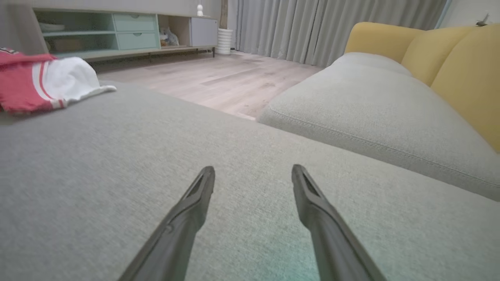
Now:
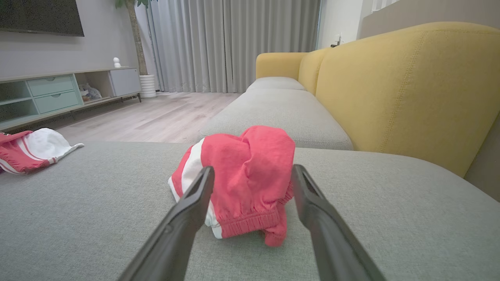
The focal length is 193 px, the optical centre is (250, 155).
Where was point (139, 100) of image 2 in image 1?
[212, 55]
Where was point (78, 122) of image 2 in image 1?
[153, 65]
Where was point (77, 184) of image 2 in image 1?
[48, 159]
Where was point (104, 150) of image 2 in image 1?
[132, 102]
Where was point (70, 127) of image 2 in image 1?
[144, 69]
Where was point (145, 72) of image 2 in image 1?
[225, 25]
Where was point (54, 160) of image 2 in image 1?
[60, 103]
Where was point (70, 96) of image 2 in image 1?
[150, 38]
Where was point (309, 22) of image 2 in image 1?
out of view
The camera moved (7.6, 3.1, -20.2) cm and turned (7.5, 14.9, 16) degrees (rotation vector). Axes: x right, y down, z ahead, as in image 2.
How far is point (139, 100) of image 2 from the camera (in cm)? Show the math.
In image 1: (212, 55)
Lens distortion: small
With the camera's turn undone = (212, 55) rotated by (-7.5, -14.9, -16) degrees = (135, 98)
Parallax in x = 135 - 139 = -4 px, too small to triangulate
Depth by eye ≈ 292.5 cm
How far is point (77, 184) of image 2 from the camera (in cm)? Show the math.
In image 1: (48, 159)
Lens distortion: too large to triangulate
Depth by eye ≈ 31.5 cm
